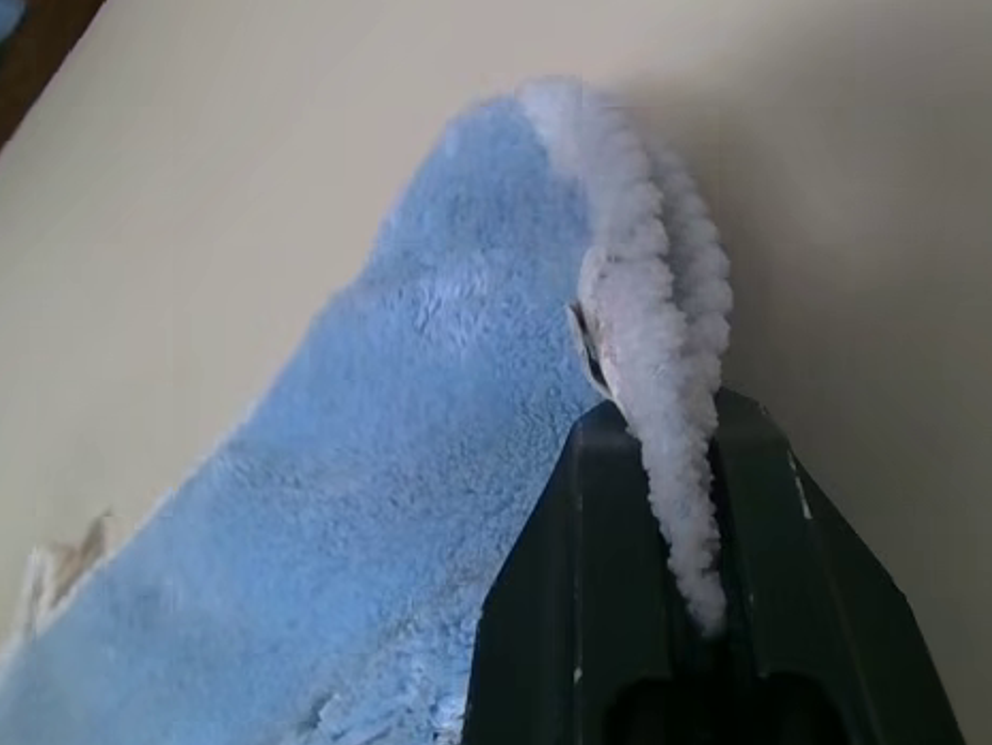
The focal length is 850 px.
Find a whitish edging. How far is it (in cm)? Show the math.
Location: (653, 334)
Edges: (600, 366), (727, 329)
Size in pixels = sqrt((727 - 600)^2 + (366 - 329)^2) = 132 px
True size: about 1.2 cm
Distance from the camera = focal length * true size / size in pixels = 850 * 1.2 / 132 = 7.7 cm
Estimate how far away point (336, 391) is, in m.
0.128
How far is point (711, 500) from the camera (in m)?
0.068
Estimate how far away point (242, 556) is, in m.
0.138
